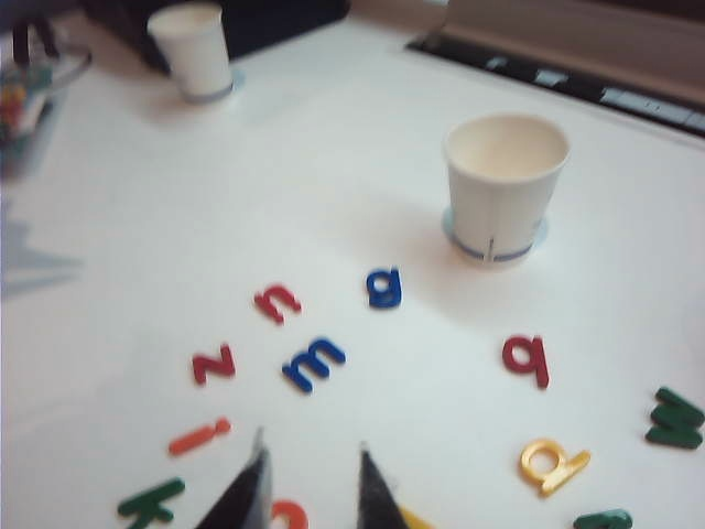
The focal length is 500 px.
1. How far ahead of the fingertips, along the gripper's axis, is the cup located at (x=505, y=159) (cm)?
roughly 26.3 cm
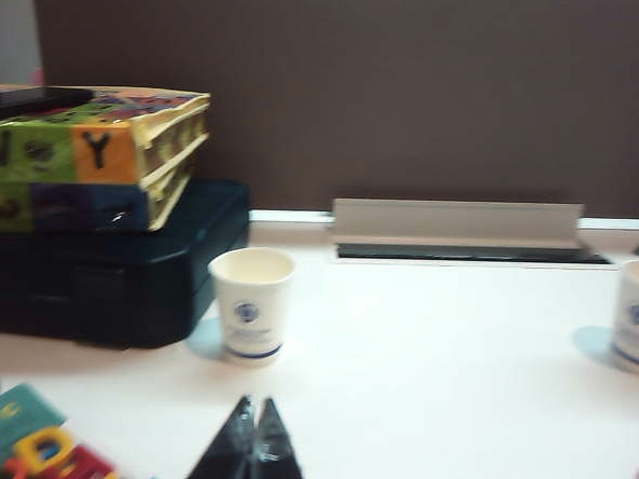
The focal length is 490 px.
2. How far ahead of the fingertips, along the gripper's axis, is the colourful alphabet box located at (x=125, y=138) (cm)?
roughly 33.2 cm
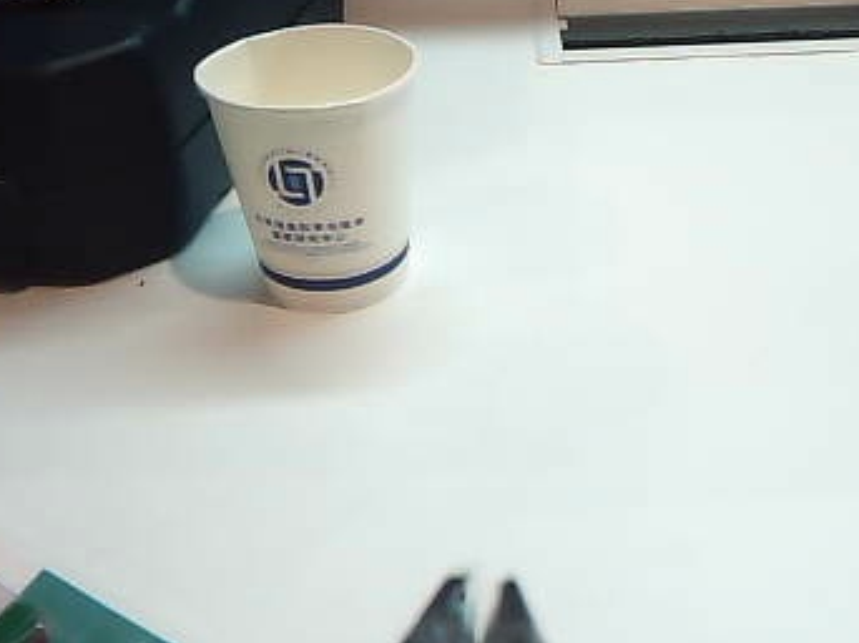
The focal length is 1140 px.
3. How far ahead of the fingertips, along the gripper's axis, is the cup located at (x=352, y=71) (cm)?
roughly 31.7 cm
